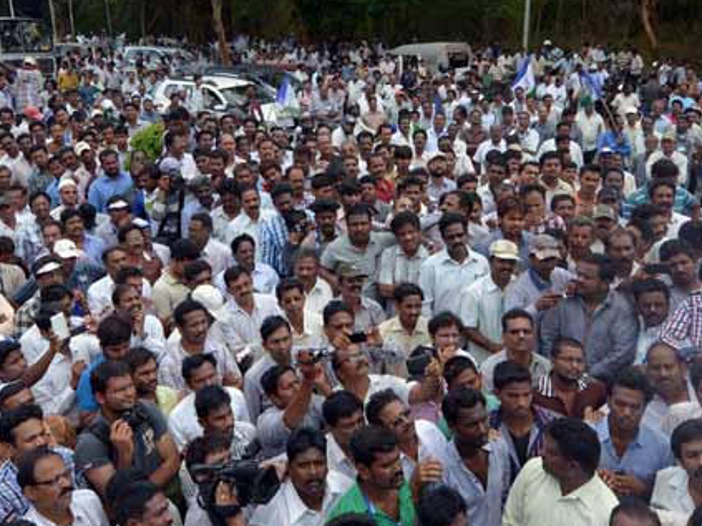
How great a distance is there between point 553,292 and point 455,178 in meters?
3.63

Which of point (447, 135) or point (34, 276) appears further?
point (447, 135)

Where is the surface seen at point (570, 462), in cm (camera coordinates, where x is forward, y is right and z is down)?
(343, 88, 79)

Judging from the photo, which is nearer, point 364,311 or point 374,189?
point 364,311

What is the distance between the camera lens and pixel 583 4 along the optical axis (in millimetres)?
32727

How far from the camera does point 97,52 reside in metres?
29.6

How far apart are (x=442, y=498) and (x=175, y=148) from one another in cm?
767

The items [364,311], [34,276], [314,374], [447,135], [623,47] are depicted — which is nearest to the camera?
[314,374]

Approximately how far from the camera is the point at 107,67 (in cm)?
2462

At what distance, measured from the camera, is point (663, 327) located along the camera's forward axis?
5070 millimetres

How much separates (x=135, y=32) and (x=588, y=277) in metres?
38.4

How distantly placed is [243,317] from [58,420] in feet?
5.00

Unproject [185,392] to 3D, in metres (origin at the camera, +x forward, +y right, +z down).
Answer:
(4.92, -0.92, 0.73)

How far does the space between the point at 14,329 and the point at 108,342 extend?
4.73ft

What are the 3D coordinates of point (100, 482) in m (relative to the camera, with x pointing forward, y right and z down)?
(3.93, -1.11, 0.98)

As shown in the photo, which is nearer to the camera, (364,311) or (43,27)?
(364,311)

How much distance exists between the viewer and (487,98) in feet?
55.1

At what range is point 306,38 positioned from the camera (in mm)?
29888

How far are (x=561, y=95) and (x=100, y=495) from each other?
13327 millimetres

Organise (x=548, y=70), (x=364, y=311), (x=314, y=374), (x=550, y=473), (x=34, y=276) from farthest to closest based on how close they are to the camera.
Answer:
1. (x=548, y=70)
2. (x=34, y=276)
3. (x=364, y=311)
4. (x=314, y=374)
5. (x=550, y=473)

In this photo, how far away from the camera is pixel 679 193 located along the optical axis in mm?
8777

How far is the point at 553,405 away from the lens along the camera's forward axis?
4259mm

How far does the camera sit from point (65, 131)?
12.6m
